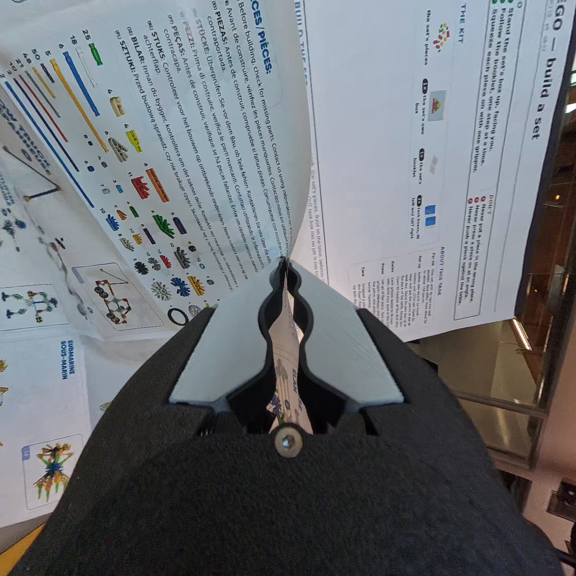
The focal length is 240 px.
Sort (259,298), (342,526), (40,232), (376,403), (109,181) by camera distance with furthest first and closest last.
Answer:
(40,232), (109,181), (259,298), (376,403), (342,526)

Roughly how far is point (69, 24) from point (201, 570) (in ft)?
0.701

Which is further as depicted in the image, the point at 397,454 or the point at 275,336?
the point at 275,336

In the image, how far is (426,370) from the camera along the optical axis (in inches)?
2.83

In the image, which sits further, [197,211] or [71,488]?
[197,211]

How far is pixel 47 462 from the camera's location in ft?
0.861

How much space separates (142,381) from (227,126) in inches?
5.46

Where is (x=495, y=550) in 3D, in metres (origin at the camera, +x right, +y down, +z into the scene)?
(0.033, 0.042, 0.039)

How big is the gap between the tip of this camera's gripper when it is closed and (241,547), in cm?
12.7

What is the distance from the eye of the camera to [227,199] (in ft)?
0.525

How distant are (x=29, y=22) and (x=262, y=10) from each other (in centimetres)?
11.4

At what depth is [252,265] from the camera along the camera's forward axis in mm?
184

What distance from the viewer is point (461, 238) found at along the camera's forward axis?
22.3 centimetres

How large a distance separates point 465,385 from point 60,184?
4.530 meters

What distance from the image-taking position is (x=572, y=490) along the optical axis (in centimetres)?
310.2

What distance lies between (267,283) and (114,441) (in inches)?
2.92

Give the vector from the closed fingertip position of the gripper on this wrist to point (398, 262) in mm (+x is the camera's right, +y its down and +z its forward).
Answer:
(100, -9, 66)

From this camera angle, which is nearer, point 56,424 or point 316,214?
point 316,214

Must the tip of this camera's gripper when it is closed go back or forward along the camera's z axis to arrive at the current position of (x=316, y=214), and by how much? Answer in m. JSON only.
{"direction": "forward", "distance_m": 0.043}

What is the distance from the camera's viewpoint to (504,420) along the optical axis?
3586 mm

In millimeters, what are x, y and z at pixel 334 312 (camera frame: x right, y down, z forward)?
(18, 10, 95)

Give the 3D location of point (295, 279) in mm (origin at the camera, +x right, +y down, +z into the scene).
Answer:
(4, -4, 120)

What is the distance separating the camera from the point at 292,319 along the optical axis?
0.564ft

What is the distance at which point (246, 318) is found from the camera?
9.1 centimetres

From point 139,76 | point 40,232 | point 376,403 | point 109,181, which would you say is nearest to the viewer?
point 376,403

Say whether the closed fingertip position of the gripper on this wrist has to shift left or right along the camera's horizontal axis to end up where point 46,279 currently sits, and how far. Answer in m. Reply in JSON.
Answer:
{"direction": "left", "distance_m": 0.238}

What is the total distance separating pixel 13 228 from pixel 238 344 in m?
0.267
